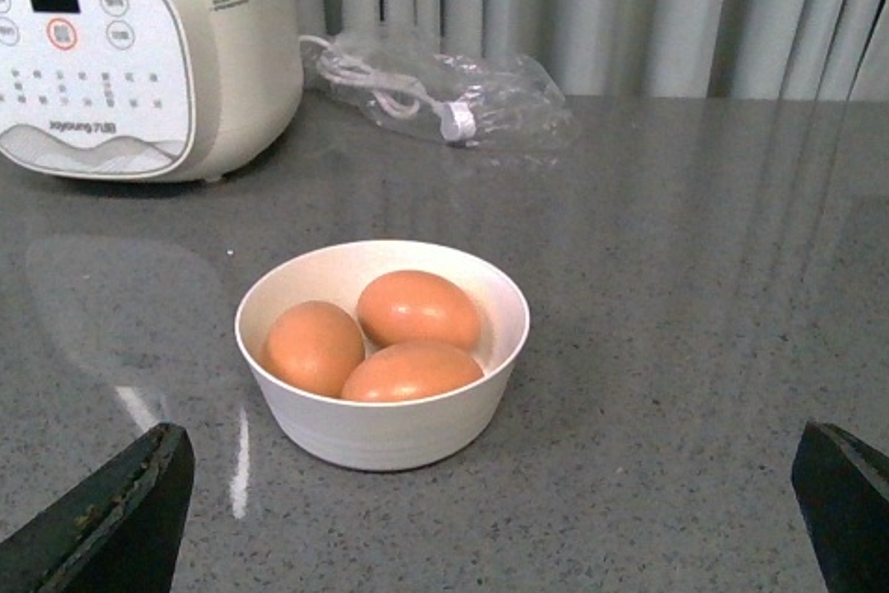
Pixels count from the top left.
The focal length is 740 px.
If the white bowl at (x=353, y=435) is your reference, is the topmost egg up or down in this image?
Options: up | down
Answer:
up
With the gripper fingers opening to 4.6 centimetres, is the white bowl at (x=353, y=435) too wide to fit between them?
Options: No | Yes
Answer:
Yes
